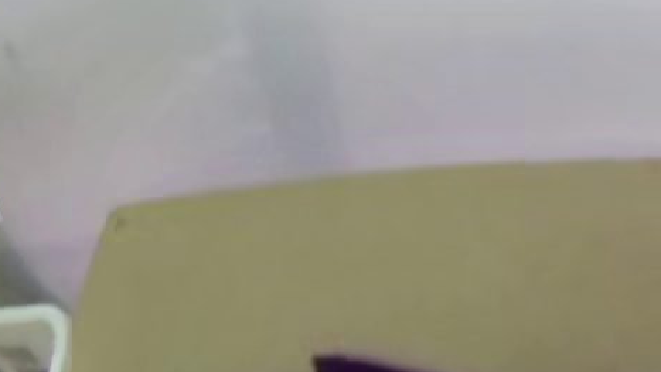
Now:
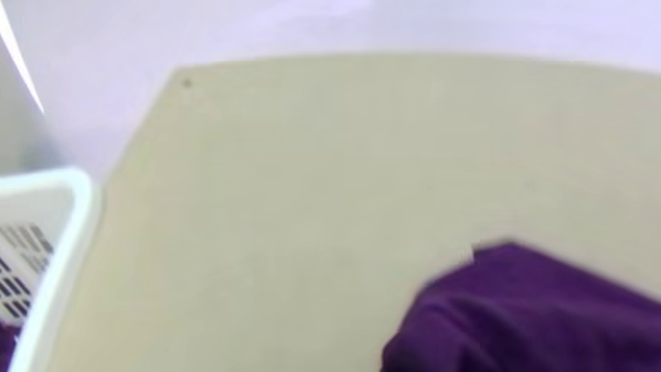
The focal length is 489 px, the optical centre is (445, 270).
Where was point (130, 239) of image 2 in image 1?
[99, 361]
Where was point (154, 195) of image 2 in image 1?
[110, 326]
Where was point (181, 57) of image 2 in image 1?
[114, 182]
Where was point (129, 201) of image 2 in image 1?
[93, 331]
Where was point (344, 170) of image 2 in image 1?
[235, 299]
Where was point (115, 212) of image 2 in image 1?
[85, 340]
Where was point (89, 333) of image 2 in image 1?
out of view
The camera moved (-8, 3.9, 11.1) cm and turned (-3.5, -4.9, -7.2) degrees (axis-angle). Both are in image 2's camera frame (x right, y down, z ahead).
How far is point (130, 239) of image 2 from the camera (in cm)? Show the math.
Match in image 1: (99, 361)
Lens distortion: too large to triangulate
Depth by eye ≈ 24.7 cm
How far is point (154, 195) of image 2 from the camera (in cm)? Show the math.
Match in image 1: (110, 326)
Lens distortion: too large to triangulate
Depth by eye ≈ 26.5 cm
